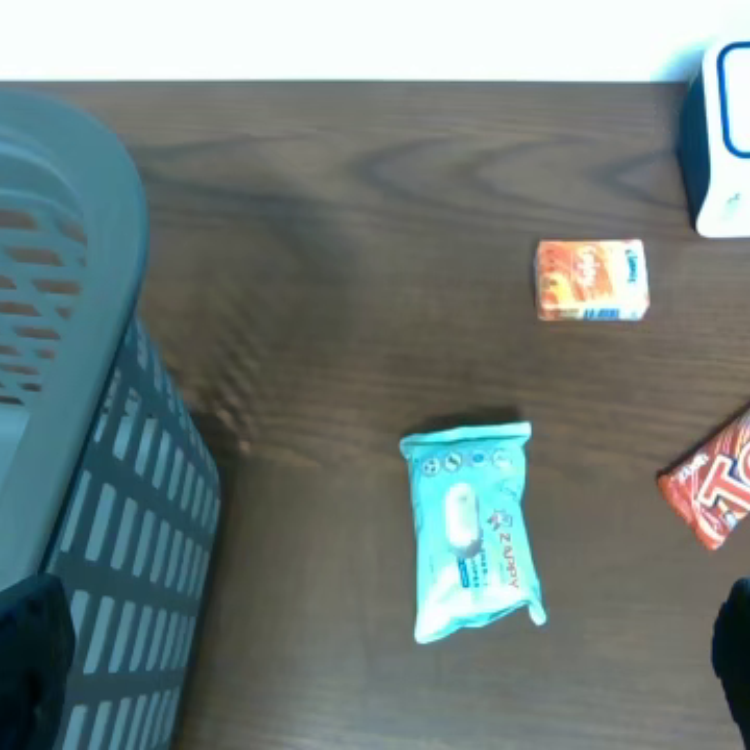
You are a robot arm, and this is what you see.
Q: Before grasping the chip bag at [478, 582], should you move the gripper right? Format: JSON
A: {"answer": true}
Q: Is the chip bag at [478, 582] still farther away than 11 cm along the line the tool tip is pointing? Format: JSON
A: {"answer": true}
